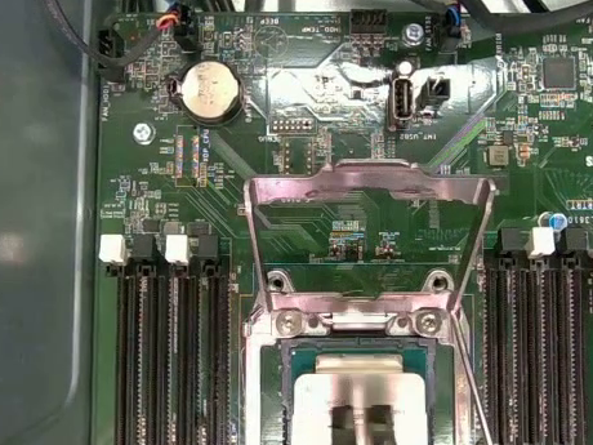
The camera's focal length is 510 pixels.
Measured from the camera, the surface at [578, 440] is 0.165 metres away.
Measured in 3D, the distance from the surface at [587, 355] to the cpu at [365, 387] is 0.075 metres.
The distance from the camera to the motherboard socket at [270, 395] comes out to 0.174 metres.
